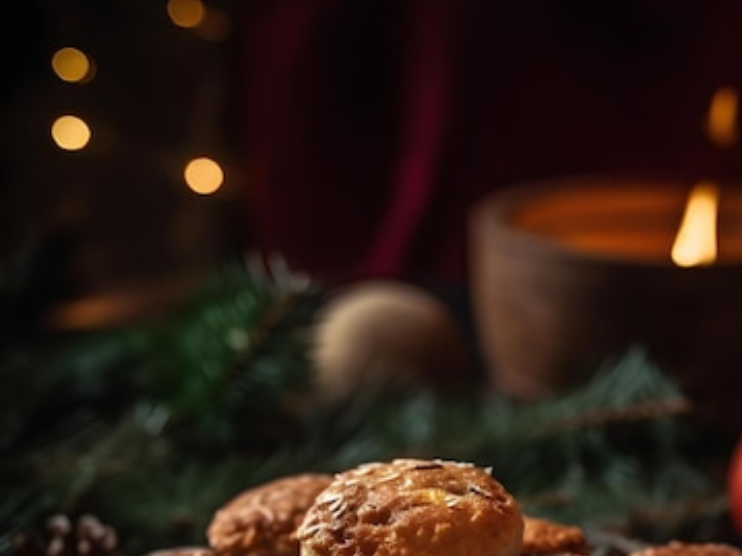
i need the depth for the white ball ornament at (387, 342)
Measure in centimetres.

106

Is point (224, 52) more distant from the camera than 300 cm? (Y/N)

N

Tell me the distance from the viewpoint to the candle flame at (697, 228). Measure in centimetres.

100

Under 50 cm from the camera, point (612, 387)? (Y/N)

N

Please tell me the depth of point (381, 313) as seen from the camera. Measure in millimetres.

1073

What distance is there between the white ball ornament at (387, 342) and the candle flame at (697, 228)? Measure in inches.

6

